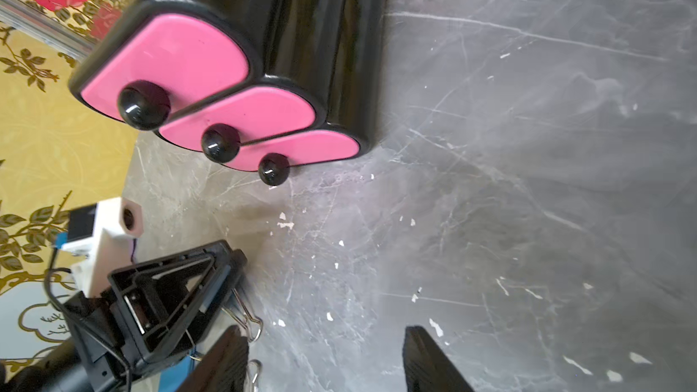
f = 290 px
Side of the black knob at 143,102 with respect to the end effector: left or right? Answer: left
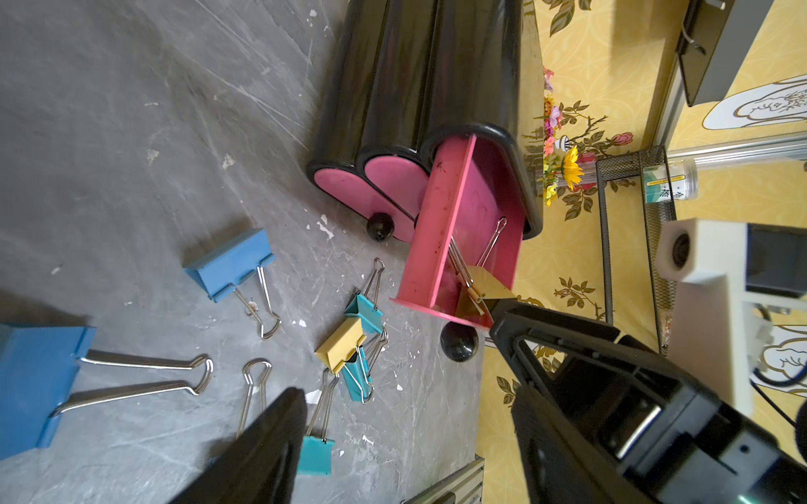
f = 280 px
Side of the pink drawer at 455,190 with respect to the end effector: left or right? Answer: right
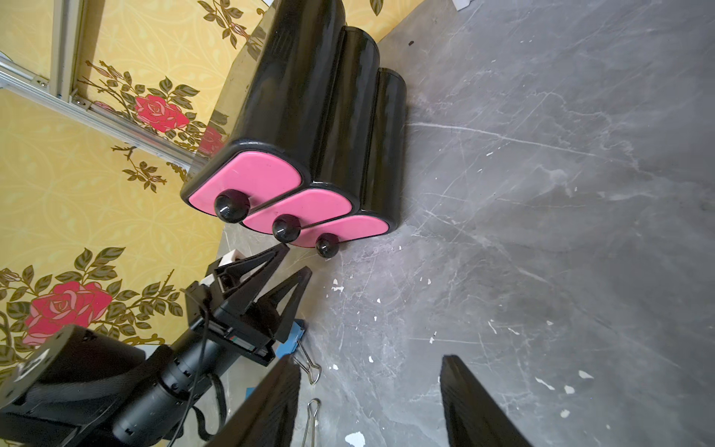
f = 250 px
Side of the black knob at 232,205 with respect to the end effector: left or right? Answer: left
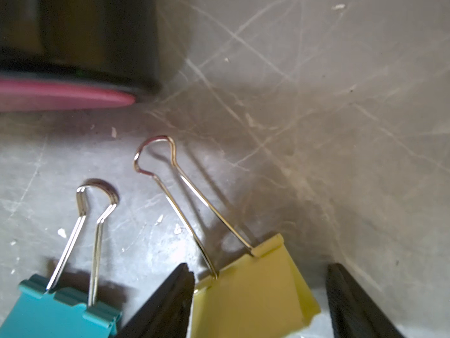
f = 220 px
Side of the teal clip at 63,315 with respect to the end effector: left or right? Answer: left
